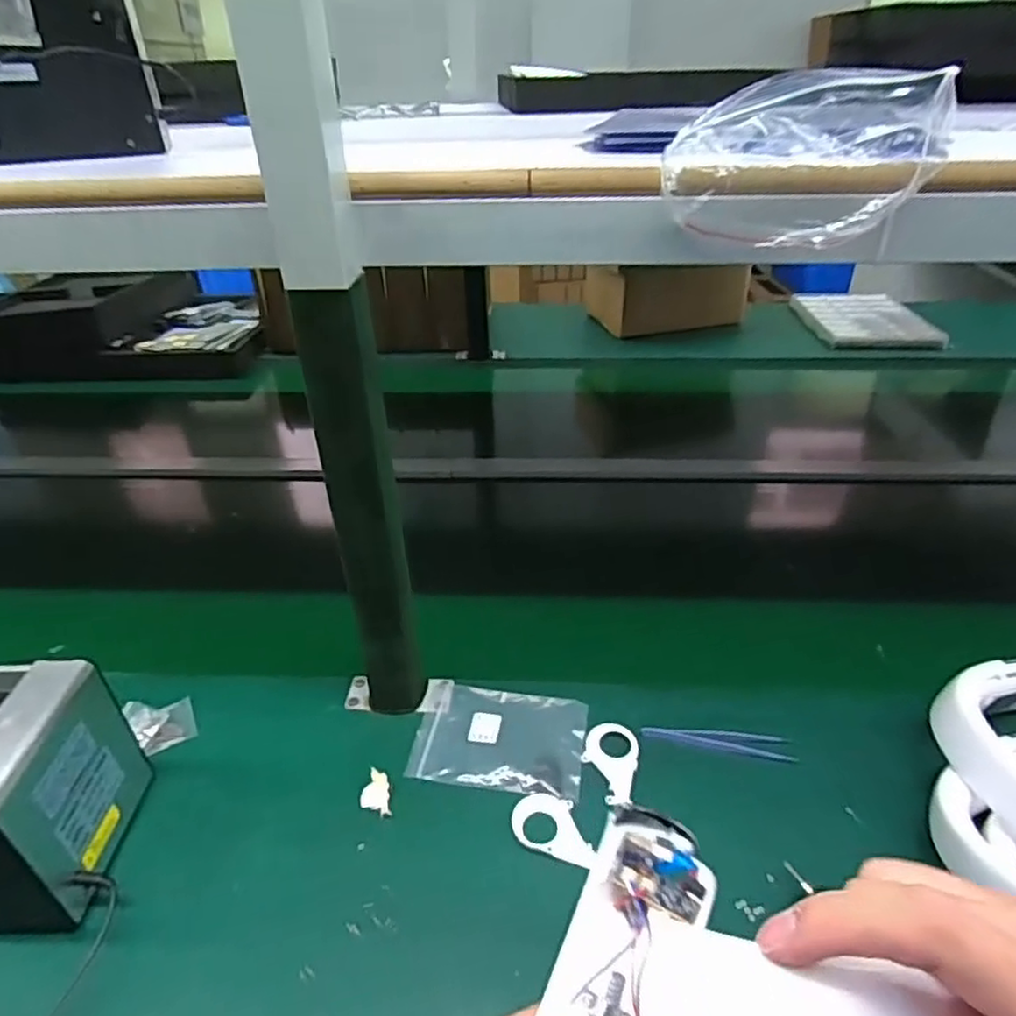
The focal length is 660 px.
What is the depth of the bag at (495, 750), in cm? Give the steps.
Opposite edges: (416, 732), (583, 757)
True size ≈ 15.1 cm
Size in pixels = √((583 − 416)² + (757 − 732)²) = 169 px
Depth = focal length × true size / size in pixels = 660 × 15.1 / 169 = 59.0 cm
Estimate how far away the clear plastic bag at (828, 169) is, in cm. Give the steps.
Opposite edges: (661, 160), (947, 156)
True size ≈ 17.0 cm
Size in pixels = √((947 − 661)² + (160 − 156)²) = 286 px
Depth = focal length × true size / size in pixels = 660 × 17.0 / 286 = 39.2 cm
